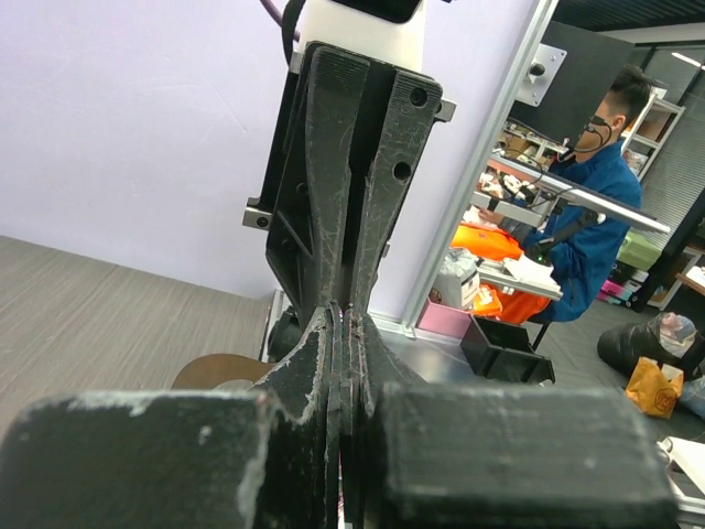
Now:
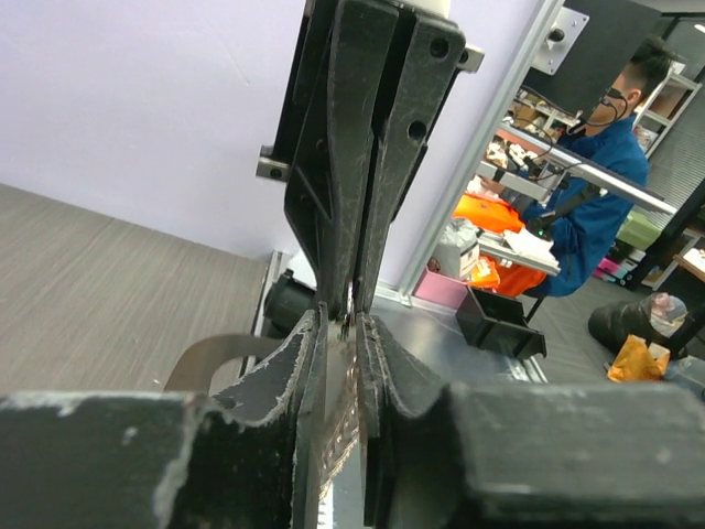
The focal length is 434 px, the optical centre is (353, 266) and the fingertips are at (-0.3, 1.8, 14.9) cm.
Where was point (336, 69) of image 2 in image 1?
[313, 113]
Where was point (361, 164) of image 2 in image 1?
[340, 198]
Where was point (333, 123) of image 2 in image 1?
[311, 162]
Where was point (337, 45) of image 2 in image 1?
[313, 91]
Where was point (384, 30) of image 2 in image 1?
[357, 77]
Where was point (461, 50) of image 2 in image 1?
[438, 99]
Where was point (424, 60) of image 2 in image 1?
[406, 107]
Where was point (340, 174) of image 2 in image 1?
[319, 208]
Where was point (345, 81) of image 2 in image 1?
[322, 122]
